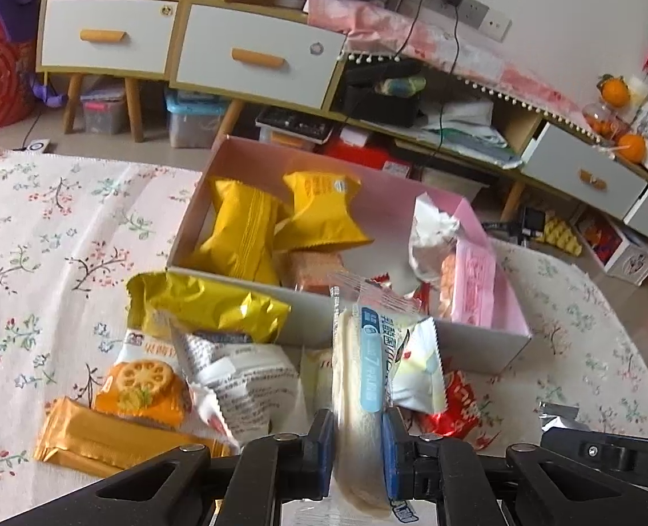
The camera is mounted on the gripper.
Operator: How much distance separates the camera from the point at (x=644, y=221), in inches? Reply in plain English.
Robot: 45.0 inches or so.
Operator: Work out how far the point at (x=214, y=254) is from the camera's viewpoint. Report lengths in inches. Reply in plain English.
Robot: Looks like 10.4 inches.
Operator: How far from the camera would you say the point at (x=131, y=344) is, in inches? Reply in plain English.
Robot: I'd say 9.1 inches.
Operator: Measure the straight-line distance from the point at (x=638, y=365) to the point at (x=214, y=254). Report lengths in inches. Reply in plain English.
Robot: Close to 17.9 inches.
Operator: Which one is closer up, the point at (x=62, y=196) or the point at (x=638, y=365)? Reply in plain English.
Robot: The point at (x=62, y=196) is nearer.
Operator: Where along the depth axis is the point at (x=405, y=163), counting from the camera, in inches? Reply in plain English.
Robot: About 43.3 inches.
Operator: What's the distance to the point at (x=496, y=360) from the camera position, in inches? Reply in plain English.
Robot: The depth is 11.5 inches.
Operator: Give the 3D distance separating the point at (x=131, y=344) and the point at (x=644, y=221). Report lengths in inches. Reply in plain English.
Robot: Roughly 59.5 inches.
